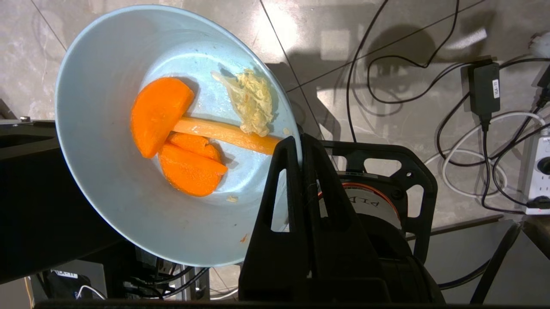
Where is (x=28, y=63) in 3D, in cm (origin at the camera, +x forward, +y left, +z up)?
(86.5, 77.9, 29.0)

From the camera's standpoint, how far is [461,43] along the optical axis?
0.622 metres

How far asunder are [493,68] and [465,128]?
0.154 m

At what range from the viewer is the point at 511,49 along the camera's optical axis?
23.96 inches

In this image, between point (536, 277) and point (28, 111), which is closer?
point (536, 277)

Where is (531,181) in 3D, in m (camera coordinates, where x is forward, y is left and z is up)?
(0.688, -0.641, -0.066)

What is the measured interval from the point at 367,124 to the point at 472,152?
0.278 metres

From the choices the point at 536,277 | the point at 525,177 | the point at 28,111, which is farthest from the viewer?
the point at 28,111

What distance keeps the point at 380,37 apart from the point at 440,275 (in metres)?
0.596

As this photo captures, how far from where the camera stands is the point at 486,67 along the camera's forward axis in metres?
0.603

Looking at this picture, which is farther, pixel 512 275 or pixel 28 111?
pixel 28 111

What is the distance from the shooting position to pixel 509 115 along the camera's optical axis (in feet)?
2.147

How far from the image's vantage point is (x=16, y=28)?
822 millimetres

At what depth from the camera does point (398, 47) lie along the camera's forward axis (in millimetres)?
648

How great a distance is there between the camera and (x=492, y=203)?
753 mm

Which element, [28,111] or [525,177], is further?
[28,111]

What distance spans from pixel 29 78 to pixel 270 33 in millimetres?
812

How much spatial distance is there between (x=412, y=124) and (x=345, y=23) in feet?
1.002

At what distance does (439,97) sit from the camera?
0.676 metres

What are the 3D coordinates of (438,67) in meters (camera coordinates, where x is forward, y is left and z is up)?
(0.651, -0.383, 0.209)

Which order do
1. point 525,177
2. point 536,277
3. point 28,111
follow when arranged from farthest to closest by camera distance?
point 28,111, point 525,177, point 536,277

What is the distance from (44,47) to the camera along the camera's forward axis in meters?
0.830

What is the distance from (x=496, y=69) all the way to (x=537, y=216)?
429mm
